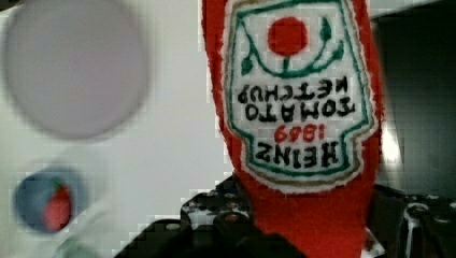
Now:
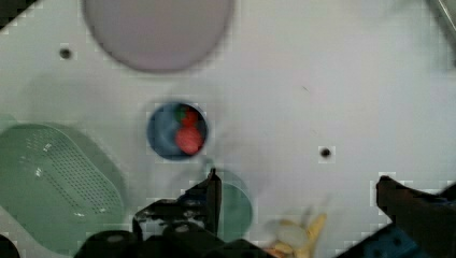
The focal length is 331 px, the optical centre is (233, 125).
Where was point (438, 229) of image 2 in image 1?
on the gripper
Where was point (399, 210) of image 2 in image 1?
on the gripper
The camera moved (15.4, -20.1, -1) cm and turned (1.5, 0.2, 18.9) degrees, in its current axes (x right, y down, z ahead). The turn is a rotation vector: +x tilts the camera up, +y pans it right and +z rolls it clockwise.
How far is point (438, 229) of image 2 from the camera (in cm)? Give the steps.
In image 1: it moves with the camera, so can't triangulate
Estimated depth ≈ 12.2 cm
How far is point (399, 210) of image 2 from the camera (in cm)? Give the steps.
In image 1: it moves with the camera, so can't triangulate
Estimated depth ≈ 14.7 cm
